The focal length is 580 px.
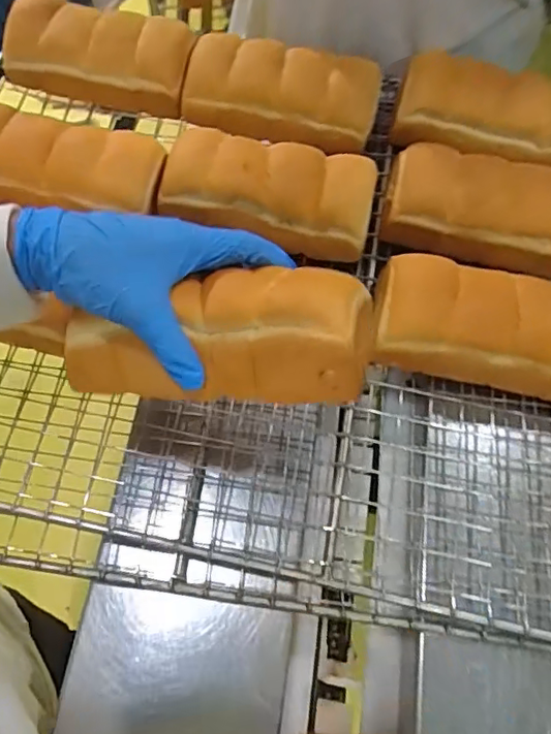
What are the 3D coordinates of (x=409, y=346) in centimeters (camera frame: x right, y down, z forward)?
(10.6, -1.7, 48.1)

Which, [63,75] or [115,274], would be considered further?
[63,75]

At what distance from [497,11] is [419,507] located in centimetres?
50.7

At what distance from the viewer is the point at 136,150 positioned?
50.9 centimetres

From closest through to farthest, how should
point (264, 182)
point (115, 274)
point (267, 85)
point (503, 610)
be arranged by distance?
point (115, 274) → point (503, 610) → point (264, 182) → point (267, 85)

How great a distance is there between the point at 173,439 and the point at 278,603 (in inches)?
5.89

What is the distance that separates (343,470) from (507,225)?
0.262 meters

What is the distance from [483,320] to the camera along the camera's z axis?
47.8cm

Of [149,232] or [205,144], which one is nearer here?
[149,232]

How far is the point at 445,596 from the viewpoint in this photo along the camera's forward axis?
1.448 feet

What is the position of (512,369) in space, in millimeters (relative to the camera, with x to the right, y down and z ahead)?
(187, 1, 489)

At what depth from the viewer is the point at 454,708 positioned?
469 mm

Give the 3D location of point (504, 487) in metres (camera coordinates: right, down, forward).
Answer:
(0.182, 0.097, 0.493)

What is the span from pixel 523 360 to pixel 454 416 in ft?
0.241

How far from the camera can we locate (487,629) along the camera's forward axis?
1.447ft

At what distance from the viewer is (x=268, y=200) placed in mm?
513

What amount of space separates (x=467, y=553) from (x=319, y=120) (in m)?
0.423

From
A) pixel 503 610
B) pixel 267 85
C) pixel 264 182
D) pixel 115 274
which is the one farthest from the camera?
pixel 267 85

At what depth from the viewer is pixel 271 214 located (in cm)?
52.3

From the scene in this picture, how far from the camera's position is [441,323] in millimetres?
479

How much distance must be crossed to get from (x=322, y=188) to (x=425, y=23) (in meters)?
0.286

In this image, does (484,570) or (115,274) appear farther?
(484,570)

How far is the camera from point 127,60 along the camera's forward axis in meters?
0.561
